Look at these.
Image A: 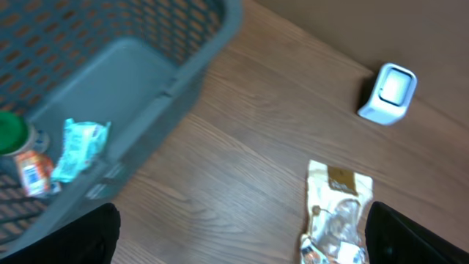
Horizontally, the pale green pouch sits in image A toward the left.
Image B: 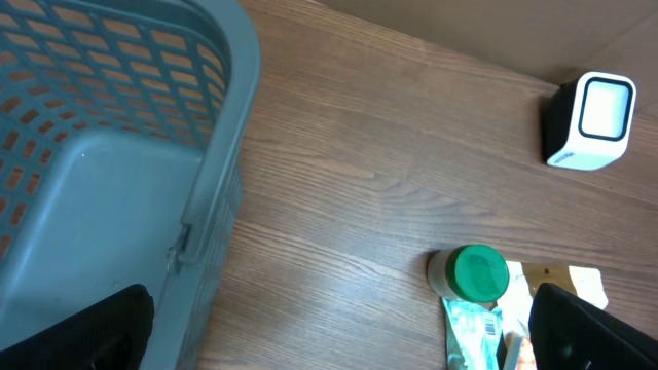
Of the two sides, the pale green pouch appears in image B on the right.
